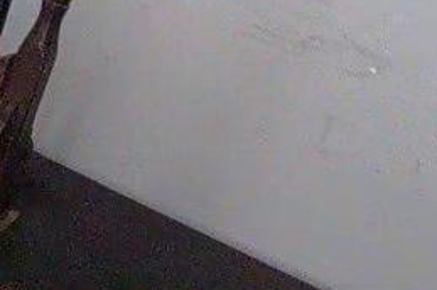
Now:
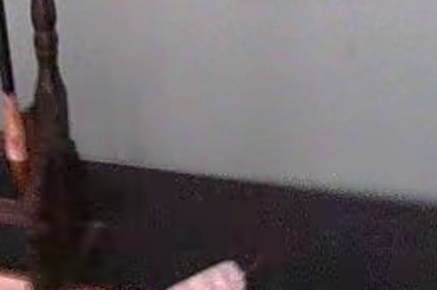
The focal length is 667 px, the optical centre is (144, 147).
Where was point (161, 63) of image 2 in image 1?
[128, 64]
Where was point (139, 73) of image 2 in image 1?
[100, 66]
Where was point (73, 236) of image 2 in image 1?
out of view
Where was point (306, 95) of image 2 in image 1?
[263, 151]
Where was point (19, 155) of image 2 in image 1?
out of view
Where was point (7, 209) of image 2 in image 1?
out of view
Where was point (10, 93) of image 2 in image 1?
out of view
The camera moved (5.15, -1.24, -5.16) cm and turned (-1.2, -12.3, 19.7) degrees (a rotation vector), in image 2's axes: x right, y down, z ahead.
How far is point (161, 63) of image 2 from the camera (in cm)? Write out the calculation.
Same point in image 1: (128, 64)
Lens distortion: small
With the camera's turn undone = (128, 64) rotated by (1.2, 12.3, -19.7) degrees = (240, 35)
Shift in x = 240 - 161 = 79 px
Pixels from centre = 240 - 144 = 96 px
Depth = (focal length · move right - pixels from centre · move ahead) / shift = (667 · 5.15 - 96 · (-5.16)) / 79 = (3435.05 - (-495.36)) / 79 = 3930.41 / 79 = 49.8 cm
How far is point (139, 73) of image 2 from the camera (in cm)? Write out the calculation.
Same point in image 1: (100, 66)
Lens distortion: small
With the camera's turn undone = (100, 66) rotated by (1.2, 12.3, -19.7) degrees = (214, 47)
Shift in x = 214 - 139 = 75 px
Pixels from centre = 214 - 144 = 70 px
Depth = (focal length · move right - pixels from centre · move ahead) / shift = (667 · 5.15 - 70 · (-5.16)) / 75 = (3435.05 - (-361.2)) / 75 = 3796.25 / 75 = 50.6 cm
